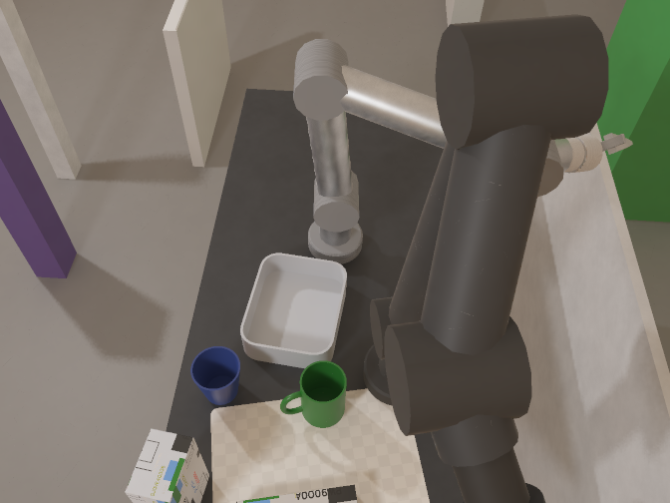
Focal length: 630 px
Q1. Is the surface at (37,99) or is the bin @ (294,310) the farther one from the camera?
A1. That's the surface at (37,99).

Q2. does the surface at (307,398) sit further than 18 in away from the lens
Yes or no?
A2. Yes.

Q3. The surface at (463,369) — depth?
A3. Maybe 19.8 in.

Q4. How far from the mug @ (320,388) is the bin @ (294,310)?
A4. Somewhere around 6.6 in.

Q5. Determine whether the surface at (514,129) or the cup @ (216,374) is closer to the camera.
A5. It's the surface at (514,129).

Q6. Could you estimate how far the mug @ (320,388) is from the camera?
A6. Maybe 43.4 in.

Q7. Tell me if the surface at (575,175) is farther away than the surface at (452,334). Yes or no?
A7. Yes.

